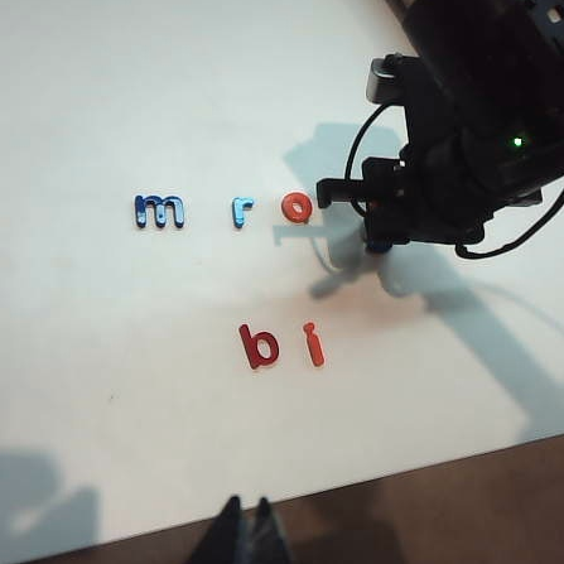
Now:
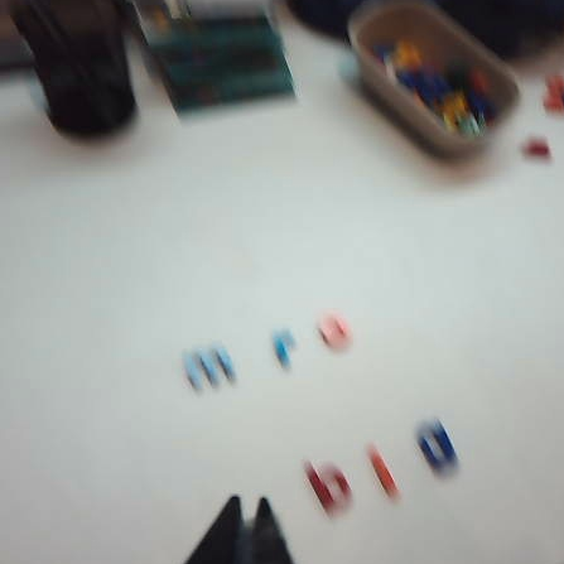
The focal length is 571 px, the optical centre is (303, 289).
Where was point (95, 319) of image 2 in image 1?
[42, 135]
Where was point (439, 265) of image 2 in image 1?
hidden
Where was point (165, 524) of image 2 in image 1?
[92, 356]
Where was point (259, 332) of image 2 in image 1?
[217, 193]
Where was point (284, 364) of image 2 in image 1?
[238, 225]
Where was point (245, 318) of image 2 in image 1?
[205, 172]
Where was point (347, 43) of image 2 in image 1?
out of view
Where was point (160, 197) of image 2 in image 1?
[133, 18]
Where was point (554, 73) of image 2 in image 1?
out of view
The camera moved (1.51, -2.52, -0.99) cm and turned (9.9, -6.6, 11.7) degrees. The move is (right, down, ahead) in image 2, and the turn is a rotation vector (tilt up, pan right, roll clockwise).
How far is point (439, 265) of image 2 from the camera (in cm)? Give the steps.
Match in image 1: hidden, so can't triangulate
Depth by eye ≈ 52.4 cm
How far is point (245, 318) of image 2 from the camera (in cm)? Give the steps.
Match in image 1: (205, 172)
Lens distortion: small
Corrected for the turn = (205, 172) rotated by (-9.9, 6.6, -11.7) degrees = (261, 288)
Parallax in y = 288 - 318 = -30 px
Pixels from centre = 288 - 289 = -1 px
Depth = (focal length · move down - pixels from centre · move ahead) / parallax = (571 · (-2.52) - (-1) · (-0.99)) / (-30) = (-1438.92 - 0.99) / (-30) = -1439.91 / (-30) = 48.0 cm
